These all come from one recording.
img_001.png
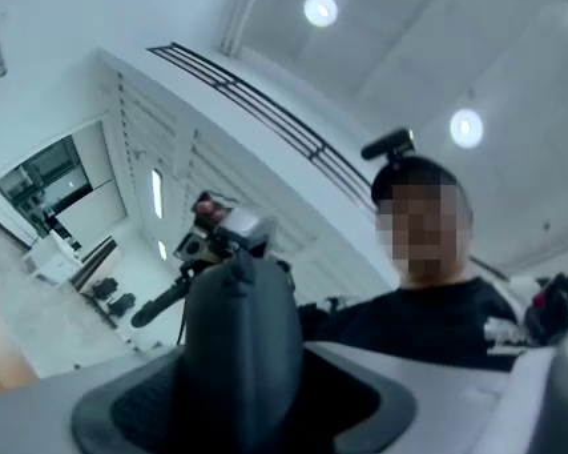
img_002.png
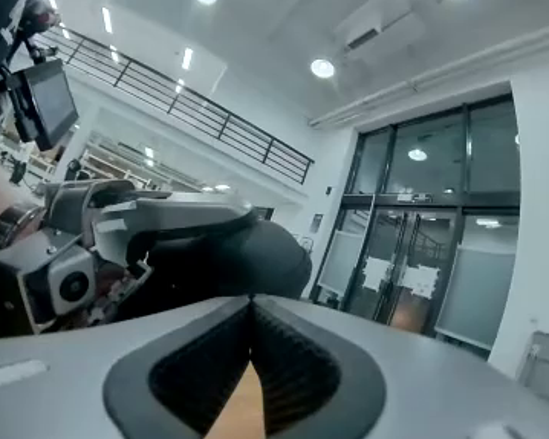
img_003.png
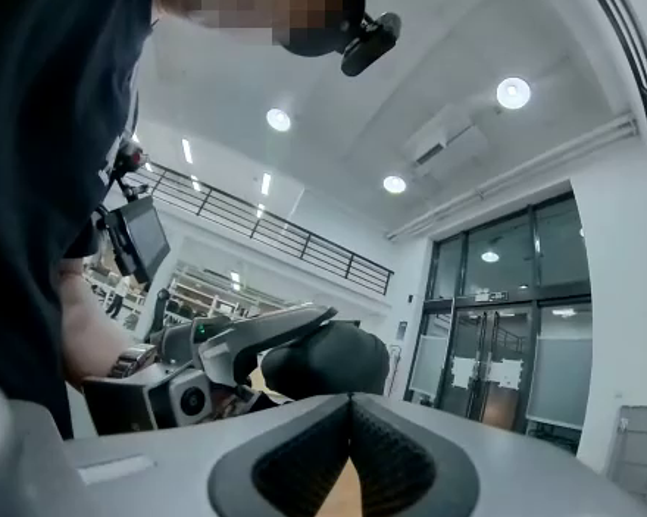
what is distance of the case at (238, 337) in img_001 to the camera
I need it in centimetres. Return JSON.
{"estimate_cm": 8}

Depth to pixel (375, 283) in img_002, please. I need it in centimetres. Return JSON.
{"estimate_cm": 367}

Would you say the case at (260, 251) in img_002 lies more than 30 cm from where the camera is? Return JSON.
{"estimate": false}

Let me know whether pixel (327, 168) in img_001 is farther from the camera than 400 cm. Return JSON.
{"estimate": false}

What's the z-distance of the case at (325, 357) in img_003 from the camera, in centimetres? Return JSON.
{"estimate_cm": 14}

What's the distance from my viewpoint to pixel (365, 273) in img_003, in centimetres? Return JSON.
{"estimate_cm": 531}

